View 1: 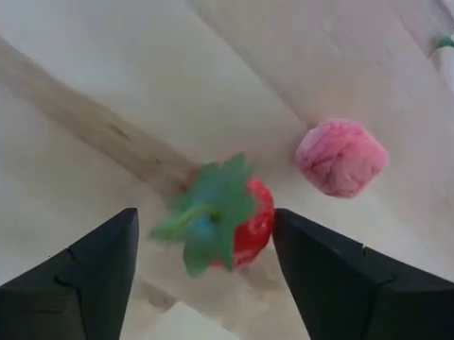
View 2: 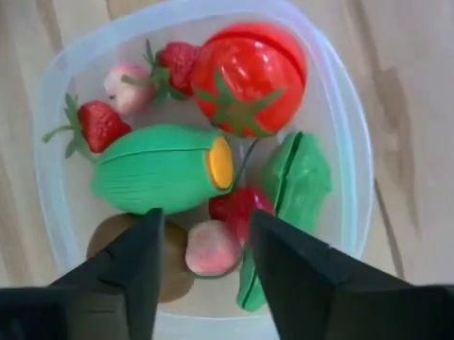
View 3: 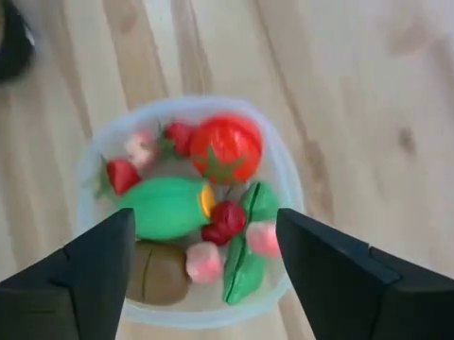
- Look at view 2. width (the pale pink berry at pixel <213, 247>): 2.7cm.
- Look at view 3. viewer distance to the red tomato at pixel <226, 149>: 21.5cm.
